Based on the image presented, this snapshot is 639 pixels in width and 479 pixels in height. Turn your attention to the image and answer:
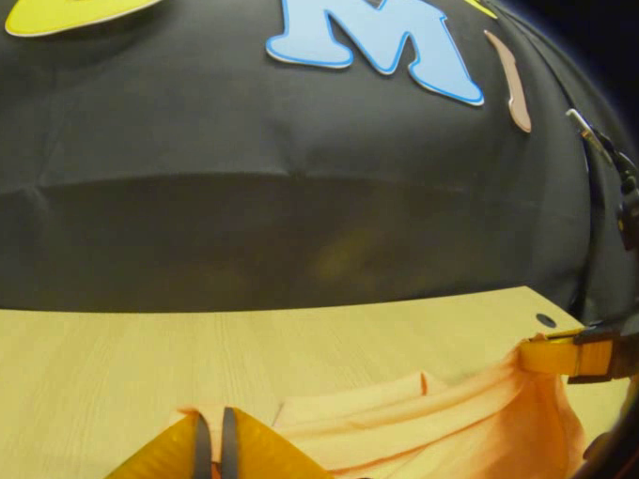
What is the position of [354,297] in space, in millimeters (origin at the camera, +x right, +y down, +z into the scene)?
(52, 88, 414)

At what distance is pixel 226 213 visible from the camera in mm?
328

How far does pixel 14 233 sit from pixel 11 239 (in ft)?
0.035

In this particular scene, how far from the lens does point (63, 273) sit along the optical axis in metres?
0.272

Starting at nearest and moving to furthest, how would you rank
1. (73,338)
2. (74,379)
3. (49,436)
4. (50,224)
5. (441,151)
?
(49,436)
(74,379)
(73,338)
(50,224)
(441,151)

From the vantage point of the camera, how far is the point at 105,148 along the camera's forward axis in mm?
265

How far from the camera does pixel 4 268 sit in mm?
233

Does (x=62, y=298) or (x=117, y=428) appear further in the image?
(x=62, y=298)

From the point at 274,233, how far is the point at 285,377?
0.186 m

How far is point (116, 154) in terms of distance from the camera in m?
0.271

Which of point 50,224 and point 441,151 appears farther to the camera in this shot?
point 441,151

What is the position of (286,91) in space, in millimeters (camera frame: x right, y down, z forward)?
(-23, -203, 325)

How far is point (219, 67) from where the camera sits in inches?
11.70

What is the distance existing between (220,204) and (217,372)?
8.06 inches

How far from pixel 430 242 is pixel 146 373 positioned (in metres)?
0.406

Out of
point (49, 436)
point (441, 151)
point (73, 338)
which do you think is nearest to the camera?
point (49, 436)

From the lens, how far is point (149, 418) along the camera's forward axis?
0.160 meters

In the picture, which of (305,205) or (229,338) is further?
(305,205)

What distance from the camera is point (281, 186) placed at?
0.341m

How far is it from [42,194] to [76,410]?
288 millimetres

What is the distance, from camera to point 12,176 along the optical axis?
219mm

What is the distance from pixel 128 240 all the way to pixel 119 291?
78 mm

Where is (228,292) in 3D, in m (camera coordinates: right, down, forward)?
(-0.111, 0.075, 0.354)
